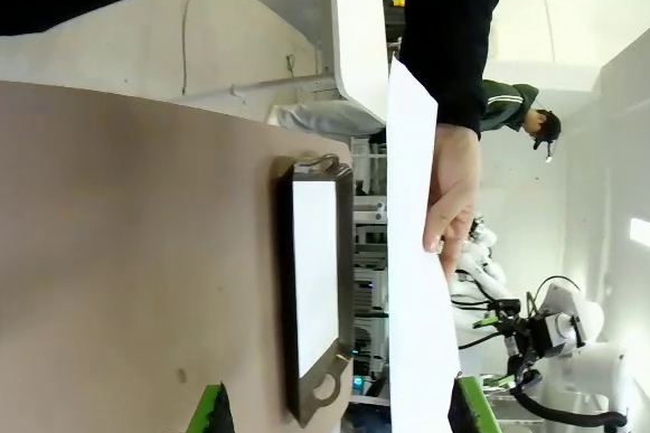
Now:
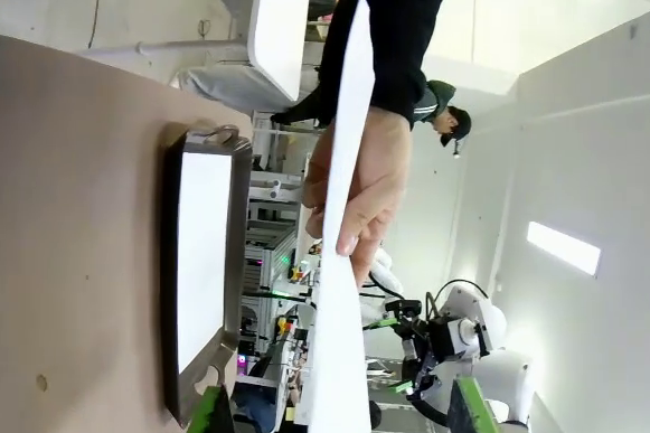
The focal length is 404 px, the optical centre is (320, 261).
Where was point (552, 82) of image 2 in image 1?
[632, 71]
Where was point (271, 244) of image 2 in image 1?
[380, 265]
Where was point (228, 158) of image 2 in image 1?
[332, 183]
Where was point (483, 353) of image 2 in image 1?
[579, 344]
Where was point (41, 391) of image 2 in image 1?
[181, 383]
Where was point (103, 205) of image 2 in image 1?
[229, 229]
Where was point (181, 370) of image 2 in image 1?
[302, 375]
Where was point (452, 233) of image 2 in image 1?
[559, 239]
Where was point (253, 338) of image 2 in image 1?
[367, 358]
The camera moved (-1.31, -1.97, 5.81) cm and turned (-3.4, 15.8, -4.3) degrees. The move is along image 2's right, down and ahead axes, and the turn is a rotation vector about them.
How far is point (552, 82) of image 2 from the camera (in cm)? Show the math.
Match in image 1: (632, 71)
Lens distortion: too large to triangulate
Depth ≈ 281.7 cm
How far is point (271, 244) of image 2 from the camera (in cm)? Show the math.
Match in image 1: (380, 265)
Lens distortion: small
Corrected for the turn = (380, 265) rotated by (3.4, -15.8, 4.3) degrees = (268, 241)
Shift in x = 268 - 271 = -3 px, too small to triangulate
Depth ≈ 220.1 cm
